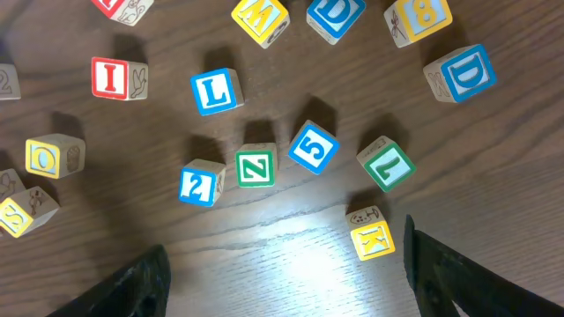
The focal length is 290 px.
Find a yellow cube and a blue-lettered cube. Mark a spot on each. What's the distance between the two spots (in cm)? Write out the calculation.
Yellow cube: at (371, 234), depth ≈ 23.1 cm
Blue-lettered cube: at (216, 86), depth ≈ 21.3 cm
Offset in the image plane ≈ 16.8 cm
Depth offset = 23.1 − 21.3 = 1.8 cm
Distance = √(offset in the image plane² + depth offset²) = √(16.8² + 1.8²) = 16.9 cm
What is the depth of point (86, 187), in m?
0.276
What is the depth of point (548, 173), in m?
0.240
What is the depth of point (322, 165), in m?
0.221
